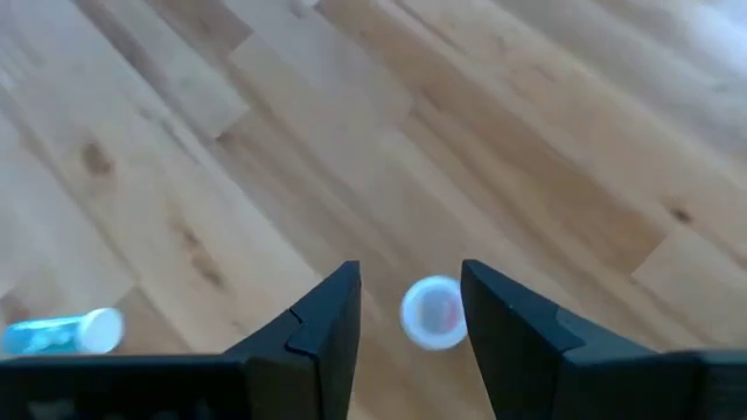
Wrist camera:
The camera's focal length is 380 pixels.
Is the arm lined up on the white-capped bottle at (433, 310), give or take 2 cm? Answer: Nope
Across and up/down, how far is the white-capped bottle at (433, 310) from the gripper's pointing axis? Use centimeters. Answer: Right 1 cm and down 5 cm
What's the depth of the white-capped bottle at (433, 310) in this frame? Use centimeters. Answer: 17 cm
